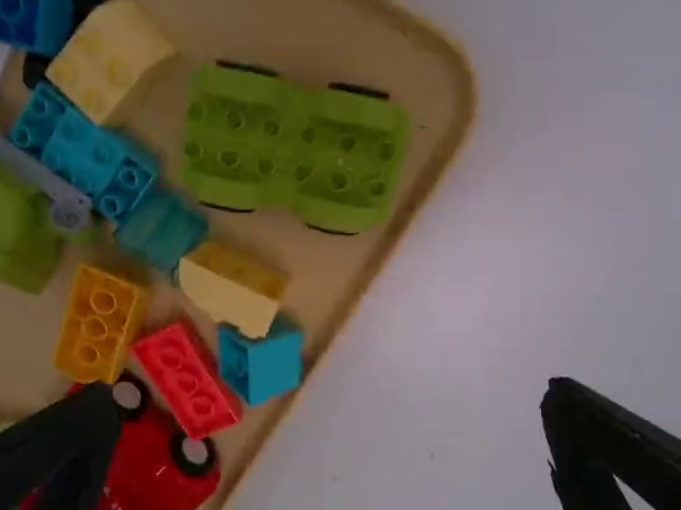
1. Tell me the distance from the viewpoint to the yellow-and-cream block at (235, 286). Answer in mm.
The depth is 193 millimetres.
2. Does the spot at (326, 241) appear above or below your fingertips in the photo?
In the photo, the spot at (326, 241) is above the fingertips.
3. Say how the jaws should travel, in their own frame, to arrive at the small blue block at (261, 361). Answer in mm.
The fingertips will meet the small blue block at (261, 361) after a gripper-frame move of 33 millimetres left, 68 millimetres down and 91 millimetres forward.
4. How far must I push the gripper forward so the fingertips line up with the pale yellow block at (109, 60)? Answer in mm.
Still 129 millimetres.
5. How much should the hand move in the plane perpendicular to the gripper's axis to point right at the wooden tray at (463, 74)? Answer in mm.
57 millimetres right and 55 millimetres up in the gripper frame.
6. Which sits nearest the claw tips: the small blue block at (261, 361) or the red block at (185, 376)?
The small blue block sits closer.
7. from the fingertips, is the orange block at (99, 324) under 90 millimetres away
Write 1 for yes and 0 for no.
0
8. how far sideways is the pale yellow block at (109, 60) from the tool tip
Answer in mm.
It's 93 millimetres left.
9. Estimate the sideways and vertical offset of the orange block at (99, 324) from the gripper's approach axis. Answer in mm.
The in-plane displacement from the gripper axis to the orange block at (99, 324) amounts to 115 millimetres left and 59 millimetres down.
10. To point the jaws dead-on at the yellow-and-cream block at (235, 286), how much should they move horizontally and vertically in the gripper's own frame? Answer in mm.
The sideways and vertical offset from the gripper's axis to the yellow-and-cream block at (235, 286) is 42 millimetres left and 29 millimetres down.
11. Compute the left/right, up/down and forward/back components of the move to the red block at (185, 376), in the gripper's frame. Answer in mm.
In the end effector's frame, the offset from the fingertips to the red block at (185, 376) is 77 millimetres left, 92 millimetres down and 107 millimetres forward.
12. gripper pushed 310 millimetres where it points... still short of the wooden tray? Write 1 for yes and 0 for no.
0
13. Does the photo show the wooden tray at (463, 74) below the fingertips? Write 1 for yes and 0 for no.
0.
